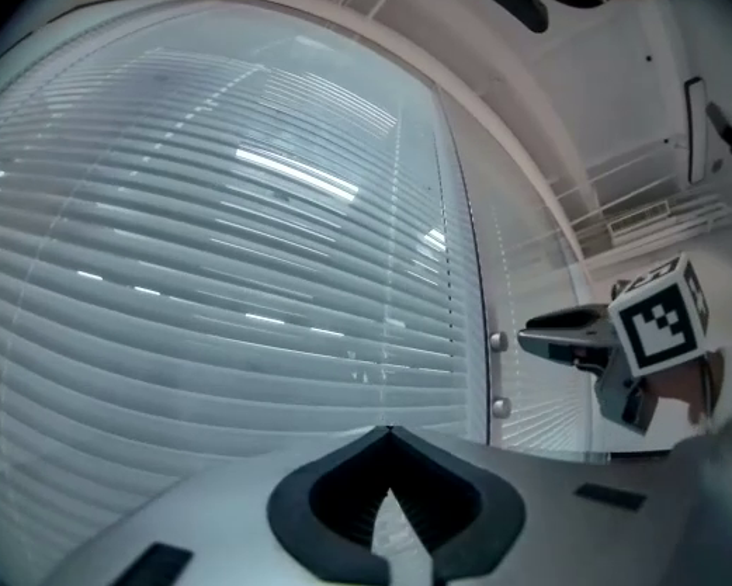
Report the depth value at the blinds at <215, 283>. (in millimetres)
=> Approximately 170 mm
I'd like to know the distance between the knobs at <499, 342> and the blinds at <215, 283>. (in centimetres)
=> Approximately 36.0 cm
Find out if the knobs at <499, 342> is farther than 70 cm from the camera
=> Nope
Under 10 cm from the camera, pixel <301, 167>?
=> Nope
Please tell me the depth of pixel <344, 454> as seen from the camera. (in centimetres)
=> Approximately 6.7 cm
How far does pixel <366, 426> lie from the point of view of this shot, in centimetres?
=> Approximately 18.4 cm
